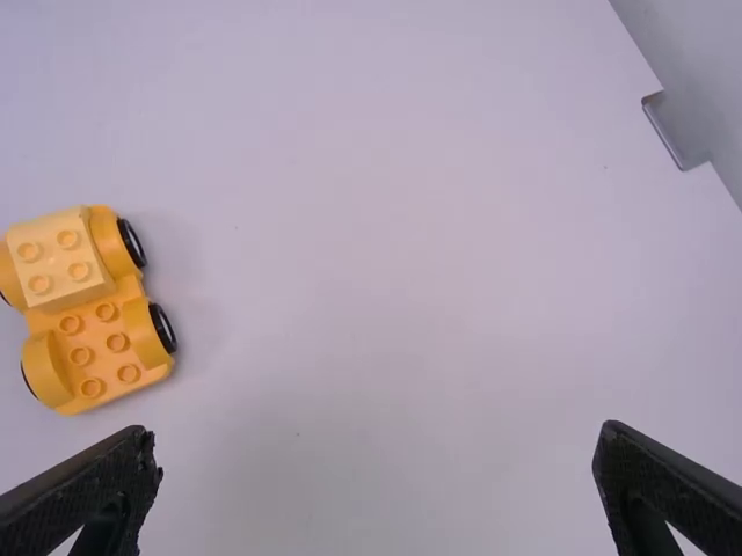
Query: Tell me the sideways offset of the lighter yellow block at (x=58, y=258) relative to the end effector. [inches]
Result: 5.5 inches to the left
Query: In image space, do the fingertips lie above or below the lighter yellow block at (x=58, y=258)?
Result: below
